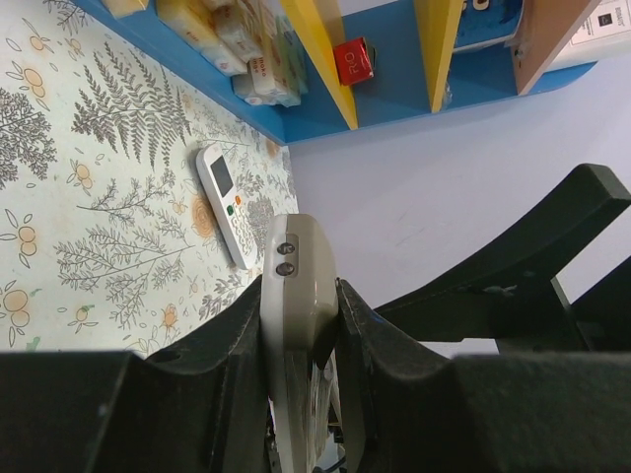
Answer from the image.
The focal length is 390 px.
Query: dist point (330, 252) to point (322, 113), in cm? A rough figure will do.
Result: 59 centimetres
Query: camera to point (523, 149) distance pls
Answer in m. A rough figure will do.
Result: 0.70 metres
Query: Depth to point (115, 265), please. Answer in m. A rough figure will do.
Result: 0.27 metres
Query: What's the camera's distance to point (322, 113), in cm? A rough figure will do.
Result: 67 centimetres
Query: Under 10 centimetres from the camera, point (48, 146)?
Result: No
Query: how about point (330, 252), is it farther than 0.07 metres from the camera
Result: Yes
